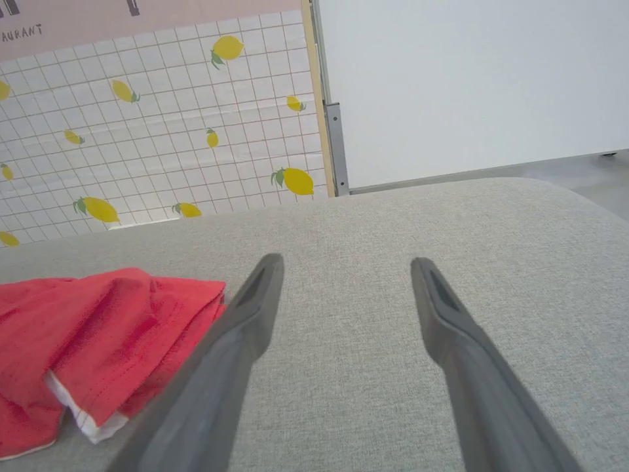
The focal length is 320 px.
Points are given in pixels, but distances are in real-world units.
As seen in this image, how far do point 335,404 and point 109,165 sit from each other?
38.67 inches

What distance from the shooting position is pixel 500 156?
108.7 centimetres

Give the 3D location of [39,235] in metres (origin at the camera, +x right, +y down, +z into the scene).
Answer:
(-0.855, -0.001, 1.028)

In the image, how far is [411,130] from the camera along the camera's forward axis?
3.408ft

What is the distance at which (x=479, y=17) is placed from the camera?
871 millimetres

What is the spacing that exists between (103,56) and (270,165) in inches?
18.45

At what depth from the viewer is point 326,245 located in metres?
0.328

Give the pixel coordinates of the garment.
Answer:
(46, 347)

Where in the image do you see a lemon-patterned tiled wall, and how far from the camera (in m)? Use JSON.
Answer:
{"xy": [111, 130], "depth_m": 0.869}

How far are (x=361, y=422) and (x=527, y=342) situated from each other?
0.119m

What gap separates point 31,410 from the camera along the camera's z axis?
0.194m

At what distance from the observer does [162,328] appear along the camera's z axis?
0.738 ft

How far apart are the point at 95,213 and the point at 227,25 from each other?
26.25 inches

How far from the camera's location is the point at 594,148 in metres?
1.069

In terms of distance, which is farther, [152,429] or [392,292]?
[392,292]

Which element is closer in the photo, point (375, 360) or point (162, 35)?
point (375, 360)

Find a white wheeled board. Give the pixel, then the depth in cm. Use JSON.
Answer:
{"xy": [491, 79], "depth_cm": 95.7}

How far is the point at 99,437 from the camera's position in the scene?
0.185m

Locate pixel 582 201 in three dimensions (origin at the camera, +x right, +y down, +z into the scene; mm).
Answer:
(313, -40, 353)
